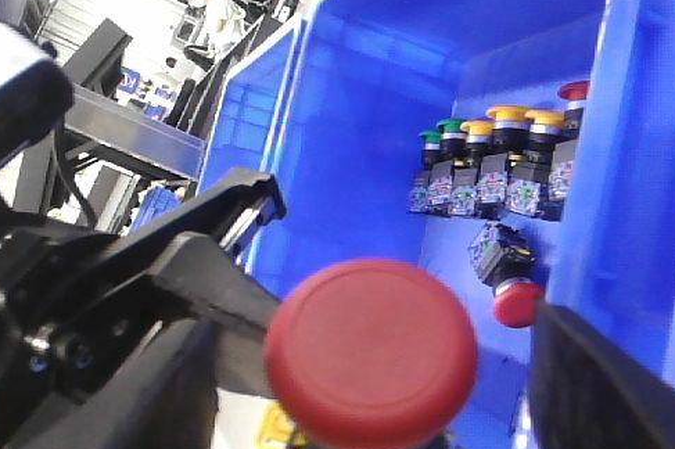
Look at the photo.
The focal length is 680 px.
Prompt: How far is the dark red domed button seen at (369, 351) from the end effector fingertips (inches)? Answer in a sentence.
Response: The Euclidean distance from the gripper fingertips to the dark red domed button seen at (369, 351) is 0.1 in.

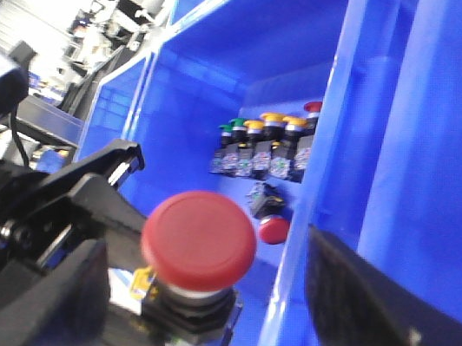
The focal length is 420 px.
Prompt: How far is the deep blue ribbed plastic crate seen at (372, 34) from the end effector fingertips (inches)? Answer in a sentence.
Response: The Euclidean distance from the gripper fingertips to the deep blue ribbed plastic crate seen at (372, 34) is 6.7 in.

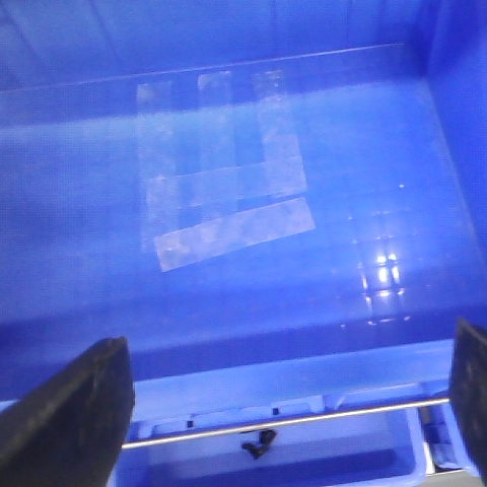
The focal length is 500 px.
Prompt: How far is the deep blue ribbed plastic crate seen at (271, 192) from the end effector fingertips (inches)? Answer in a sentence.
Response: The Euclidean distance from the gripper fingertips to the deep blue ribbed plastic crate seen at (271, 192) is 10.8 in.

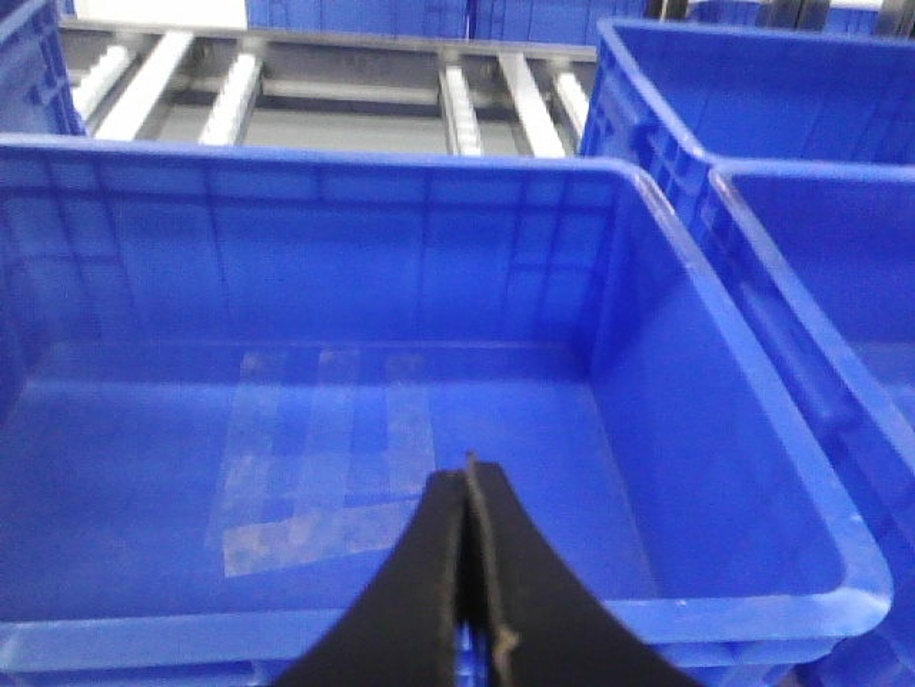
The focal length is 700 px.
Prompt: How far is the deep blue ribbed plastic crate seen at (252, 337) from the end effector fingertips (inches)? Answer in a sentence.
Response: The Euclidean distance from the gripper fingertips to the deep blue ribbed plastic crate seen at (252, 337) is 16.6 in.

